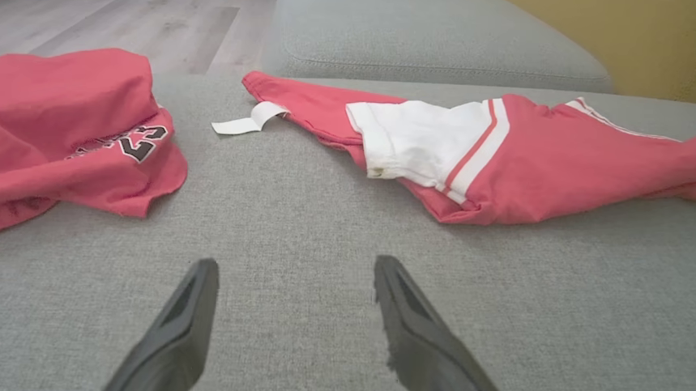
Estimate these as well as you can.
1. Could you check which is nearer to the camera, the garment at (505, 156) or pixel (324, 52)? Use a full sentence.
Of the garment at (505, 156) and pixel (324, 52), the camera is closer to the garment at (505, 156).
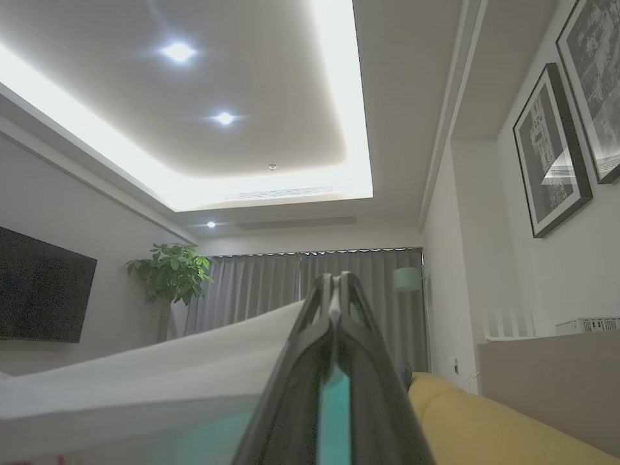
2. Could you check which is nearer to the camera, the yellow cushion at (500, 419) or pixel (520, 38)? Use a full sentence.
Of the yellow cushion at (500, 419) and pixel (520, 38), the camera is closer to the yellow cushion at (500, 419).
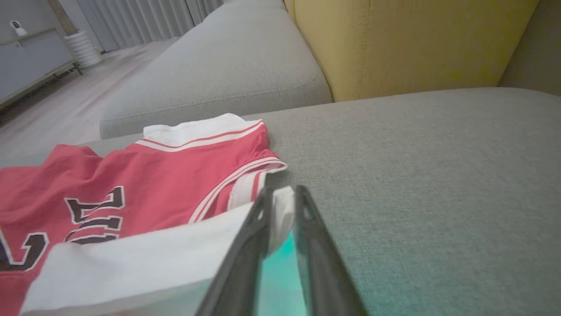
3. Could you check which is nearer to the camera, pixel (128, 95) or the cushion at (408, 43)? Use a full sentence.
Of pixel (128, 95) and the cushion at (408, 43), the camera is closer to the cushion at (408, 43).
